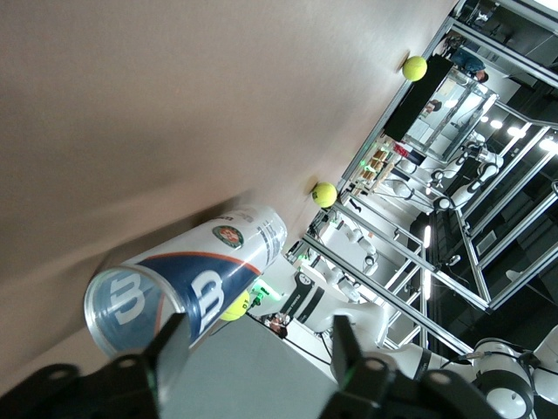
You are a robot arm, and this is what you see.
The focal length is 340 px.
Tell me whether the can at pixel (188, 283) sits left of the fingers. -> Yes.
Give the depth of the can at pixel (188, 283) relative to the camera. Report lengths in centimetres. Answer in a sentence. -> The camera is 20.7 centimeters from the can at pixel (188, 283).
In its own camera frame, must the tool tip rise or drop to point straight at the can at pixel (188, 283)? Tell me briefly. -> Up in the wrist-cam view.
